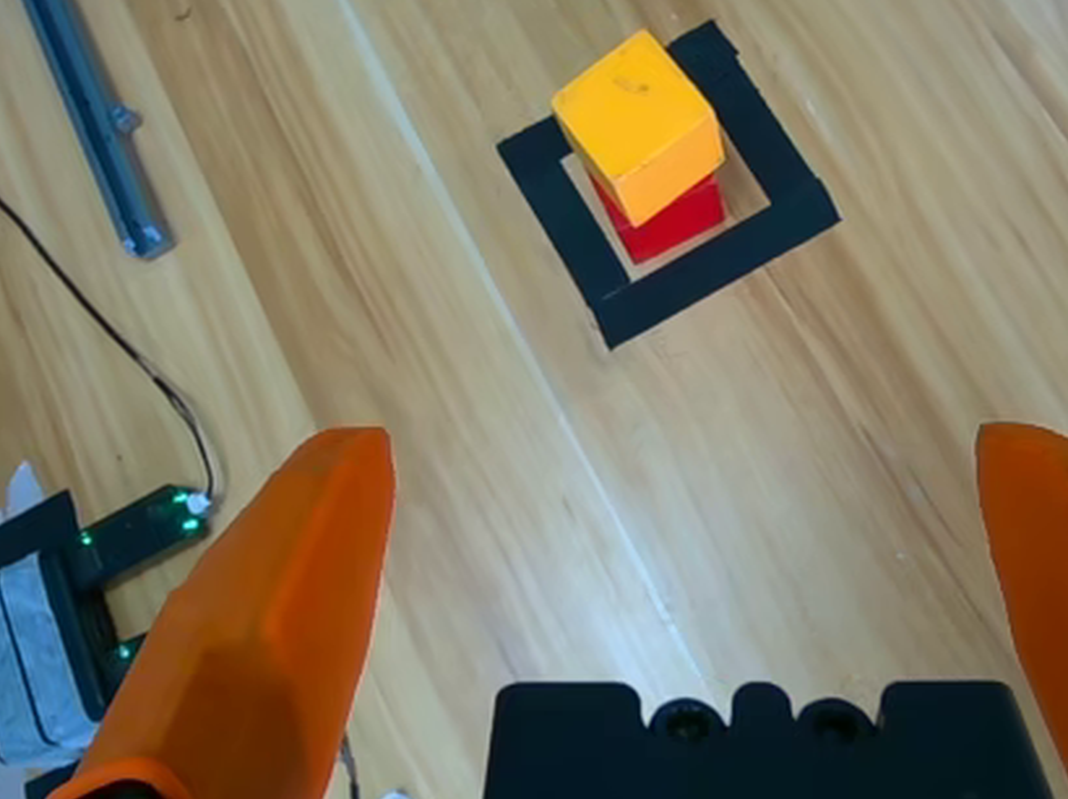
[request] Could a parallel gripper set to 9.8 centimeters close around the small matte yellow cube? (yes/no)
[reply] Yes
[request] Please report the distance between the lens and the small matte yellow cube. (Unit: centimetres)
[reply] 32.6
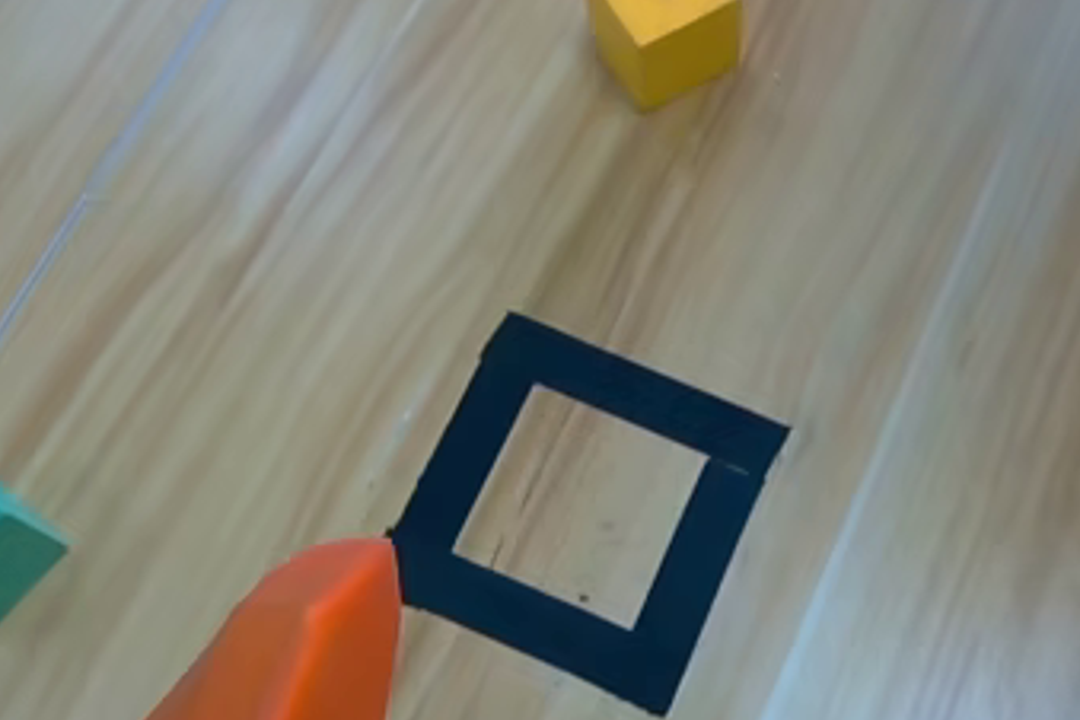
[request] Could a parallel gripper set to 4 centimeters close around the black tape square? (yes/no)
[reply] No
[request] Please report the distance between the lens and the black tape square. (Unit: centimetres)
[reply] 38.3
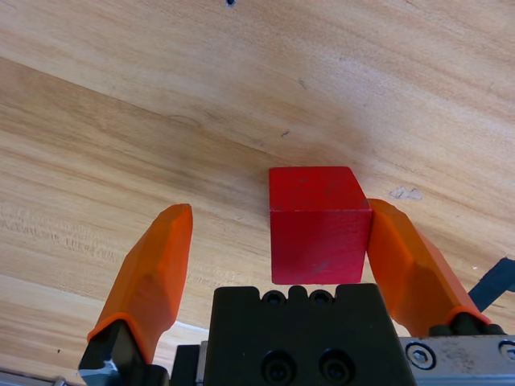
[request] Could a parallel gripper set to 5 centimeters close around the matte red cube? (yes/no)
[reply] Yes
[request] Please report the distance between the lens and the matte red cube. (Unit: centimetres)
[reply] 11.8
